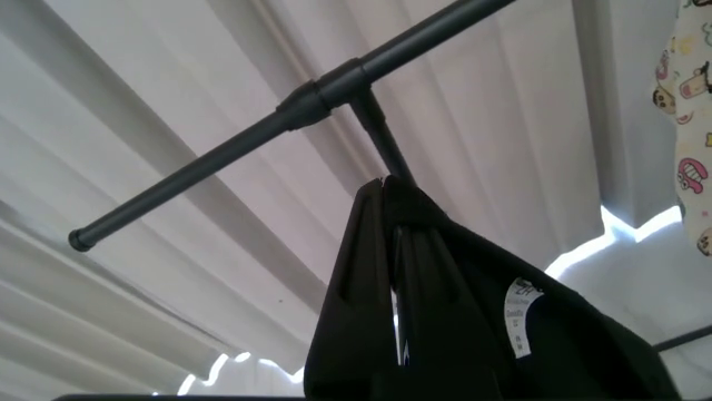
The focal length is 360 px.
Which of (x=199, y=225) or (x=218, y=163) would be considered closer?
(x=218, y=163)

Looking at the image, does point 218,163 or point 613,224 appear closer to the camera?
point 218,163

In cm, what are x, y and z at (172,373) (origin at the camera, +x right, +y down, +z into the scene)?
(-79.6, 74.7, 158.9)

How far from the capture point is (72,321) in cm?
127.3

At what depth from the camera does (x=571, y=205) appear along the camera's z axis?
1.18 m

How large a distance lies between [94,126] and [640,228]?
1634 mm

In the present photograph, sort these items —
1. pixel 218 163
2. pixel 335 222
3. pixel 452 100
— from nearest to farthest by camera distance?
pixel 218 163 < pixel 452 100 < pixel 335 222

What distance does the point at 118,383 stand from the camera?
1566 mm

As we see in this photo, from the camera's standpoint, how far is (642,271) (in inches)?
44.29

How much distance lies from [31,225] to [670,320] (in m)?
1.85

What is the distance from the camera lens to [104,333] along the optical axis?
1.34 m

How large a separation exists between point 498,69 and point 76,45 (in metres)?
0.92

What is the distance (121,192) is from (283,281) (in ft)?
1.93

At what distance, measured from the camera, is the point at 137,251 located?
111.2cm

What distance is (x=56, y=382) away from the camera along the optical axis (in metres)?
1.47

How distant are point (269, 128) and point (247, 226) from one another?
820 mm

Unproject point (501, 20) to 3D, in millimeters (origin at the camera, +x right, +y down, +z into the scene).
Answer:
(324, -402, 769)

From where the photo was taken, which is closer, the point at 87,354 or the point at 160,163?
the point at 160,163

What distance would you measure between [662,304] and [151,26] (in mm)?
1511

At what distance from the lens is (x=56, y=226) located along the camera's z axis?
3.333 feet

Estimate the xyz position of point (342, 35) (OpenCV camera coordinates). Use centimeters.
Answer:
(-2.1, -36.2, 75.7)

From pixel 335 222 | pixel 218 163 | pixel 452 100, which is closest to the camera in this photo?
pixel 218 163

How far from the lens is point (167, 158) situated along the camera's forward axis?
91.3cm
